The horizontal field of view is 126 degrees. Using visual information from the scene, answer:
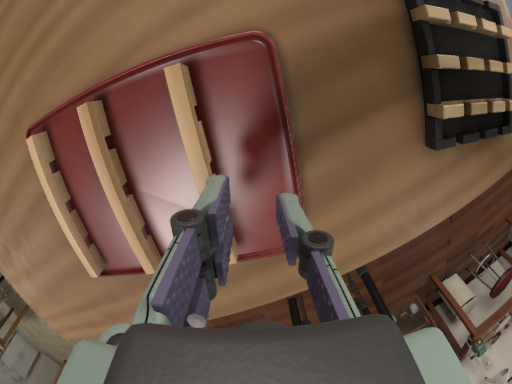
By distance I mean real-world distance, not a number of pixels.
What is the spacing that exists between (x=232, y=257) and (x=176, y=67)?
0.160 meters

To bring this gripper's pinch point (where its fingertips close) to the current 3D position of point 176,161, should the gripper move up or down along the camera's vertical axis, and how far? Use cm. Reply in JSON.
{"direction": "up", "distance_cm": 4.3}

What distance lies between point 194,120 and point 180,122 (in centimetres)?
1.0

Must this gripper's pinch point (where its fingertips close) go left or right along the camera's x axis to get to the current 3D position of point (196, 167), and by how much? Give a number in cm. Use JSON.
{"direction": "left", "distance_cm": 4.3}

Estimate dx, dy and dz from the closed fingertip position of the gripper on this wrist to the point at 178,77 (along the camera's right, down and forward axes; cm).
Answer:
(-5.2, -9.5, 0.8)

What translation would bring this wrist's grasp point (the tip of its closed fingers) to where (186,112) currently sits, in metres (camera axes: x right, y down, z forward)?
(-0.047, -0.072, 0.018)

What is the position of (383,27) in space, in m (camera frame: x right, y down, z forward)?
(0.112, -0.145, 0.147)

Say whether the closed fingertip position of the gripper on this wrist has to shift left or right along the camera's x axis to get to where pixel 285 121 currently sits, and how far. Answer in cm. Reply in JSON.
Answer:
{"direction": "right", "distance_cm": 2.4}

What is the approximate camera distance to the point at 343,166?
199 mm

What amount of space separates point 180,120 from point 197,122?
1.4 centimetres

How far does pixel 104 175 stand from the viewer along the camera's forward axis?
0.165 m

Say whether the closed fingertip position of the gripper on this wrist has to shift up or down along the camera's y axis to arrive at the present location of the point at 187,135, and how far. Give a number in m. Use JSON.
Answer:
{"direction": "up", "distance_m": 0.057}

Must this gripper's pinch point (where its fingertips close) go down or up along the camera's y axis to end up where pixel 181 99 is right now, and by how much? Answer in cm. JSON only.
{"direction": "up", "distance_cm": 8.0}

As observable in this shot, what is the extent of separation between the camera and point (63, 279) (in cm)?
25.5

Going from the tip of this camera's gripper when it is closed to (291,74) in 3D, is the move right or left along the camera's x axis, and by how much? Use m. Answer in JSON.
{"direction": "right", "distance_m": 0.029}

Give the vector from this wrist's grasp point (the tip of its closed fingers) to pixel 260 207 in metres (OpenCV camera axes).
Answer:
(0.005, -0.003, 0.076)

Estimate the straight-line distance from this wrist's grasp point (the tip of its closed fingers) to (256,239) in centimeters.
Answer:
9.4

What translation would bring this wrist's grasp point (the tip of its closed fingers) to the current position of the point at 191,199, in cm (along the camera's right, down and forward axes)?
(-5.7, -1.0, 7.1)

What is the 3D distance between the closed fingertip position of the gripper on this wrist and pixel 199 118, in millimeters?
97

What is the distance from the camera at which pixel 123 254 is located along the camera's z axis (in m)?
0.227
